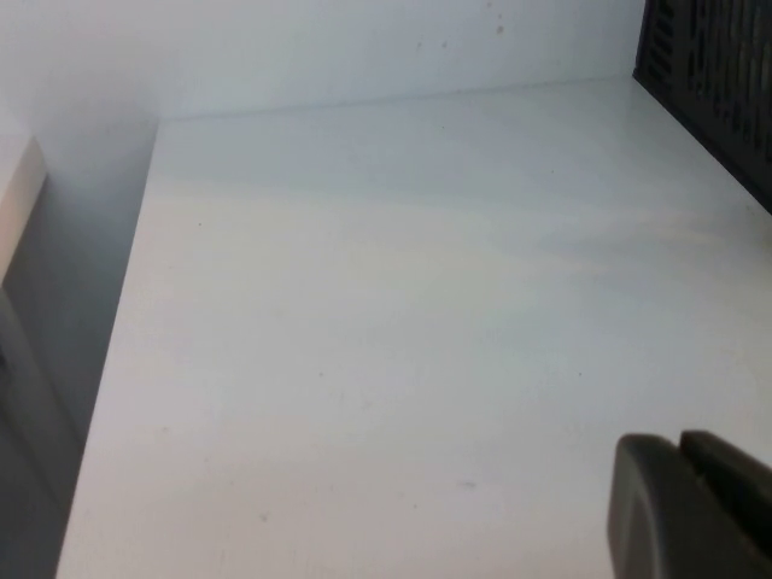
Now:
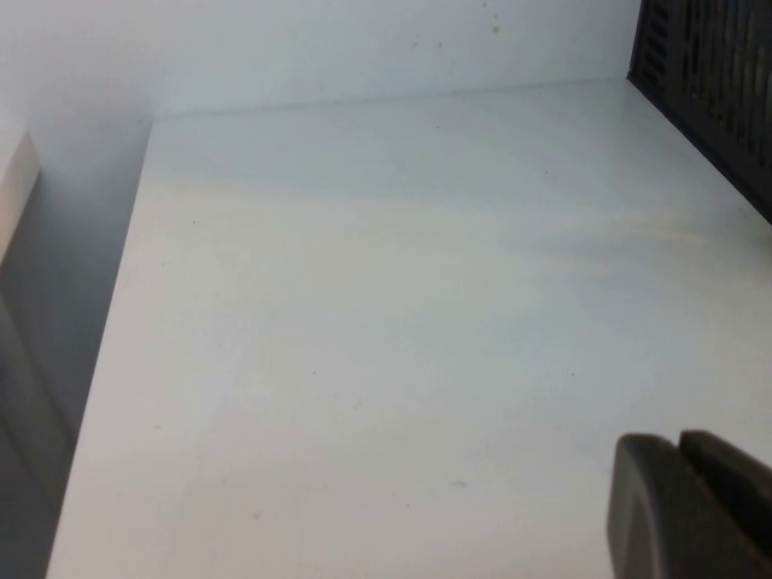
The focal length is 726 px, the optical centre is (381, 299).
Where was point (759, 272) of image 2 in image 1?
[765, 270]
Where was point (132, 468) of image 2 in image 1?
[139, 470]
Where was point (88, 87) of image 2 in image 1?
[94, 89]
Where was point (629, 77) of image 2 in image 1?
[634, 75]
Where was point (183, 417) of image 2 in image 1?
[190, 419]
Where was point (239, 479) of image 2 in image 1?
[245, 480]
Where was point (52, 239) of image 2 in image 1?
[60, 241]
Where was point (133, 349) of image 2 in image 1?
[140, 351]
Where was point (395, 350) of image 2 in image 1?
[399, 351]
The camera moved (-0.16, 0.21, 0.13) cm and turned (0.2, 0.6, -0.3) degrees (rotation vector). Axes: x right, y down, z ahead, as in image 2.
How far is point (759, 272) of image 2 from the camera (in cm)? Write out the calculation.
Match in image 1: (765, 270)
Lens distortion: small
Without the rotation = (765, 270) rotated by (-0.2, -0.6, 0.3) degrees = (755, 275)
Parallax in x = 755 - 759 = -4 px, too small to triangulate
Estimated depth ≈ 40.7 cm
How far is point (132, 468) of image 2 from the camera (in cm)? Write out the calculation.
Match in image 1: (139, 470)
Lens distortion: small
Without the rotation = (139, 470) rotated by (-0.2, -0.6, 0.3) degrees = (129, 472)
Parallax in y = 472 - 468 = 4 px, too small to triangulate
Estimated depth ≈ 31.2 cm
